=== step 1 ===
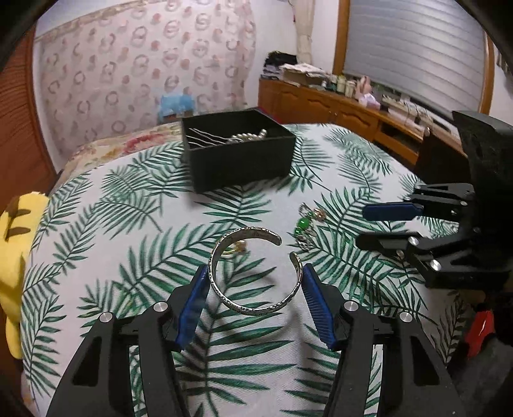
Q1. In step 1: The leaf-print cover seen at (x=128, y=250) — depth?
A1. 6.3 inches

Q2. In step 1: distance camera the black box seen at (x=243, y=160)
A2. 8.4 inches

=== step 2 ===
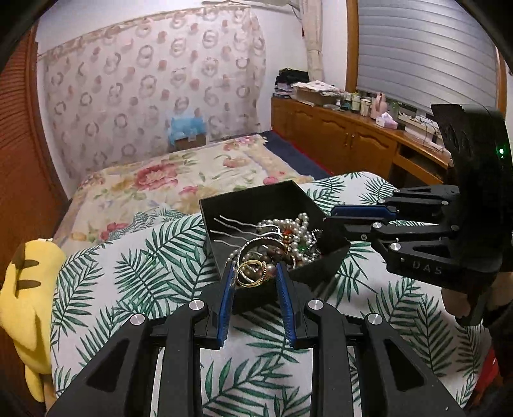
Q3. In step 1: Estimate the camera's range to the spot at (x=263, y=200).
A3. 8.6 inches

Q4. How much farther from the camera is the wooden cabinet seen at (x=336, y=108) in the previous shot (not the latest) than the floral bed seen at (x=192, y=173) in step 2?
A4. 10.1 inches

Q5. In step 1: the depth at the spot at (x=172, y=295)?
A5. 3.3 inches

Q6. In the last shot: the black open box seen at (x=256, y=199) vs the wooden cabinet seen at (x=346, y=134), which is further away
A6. the wooden cabinet

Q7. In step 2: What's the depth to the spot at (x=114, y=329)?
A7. 5.9 inches

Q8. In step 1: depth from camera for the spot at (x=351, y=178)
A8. 10.7 inches

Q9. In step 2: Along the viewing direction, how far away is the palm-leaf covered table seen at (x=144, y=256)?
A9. 9.2 inches

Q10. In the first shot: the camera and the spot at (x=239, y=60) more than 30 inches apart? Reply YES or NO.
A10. YES

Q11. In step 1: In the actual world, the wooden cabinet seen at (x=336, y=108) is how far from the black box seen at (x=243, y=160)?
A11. 57.3 inches

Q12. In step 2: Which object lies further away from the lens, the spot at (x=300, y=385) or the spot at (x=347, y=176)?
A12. the spot at (x=347, y=176)

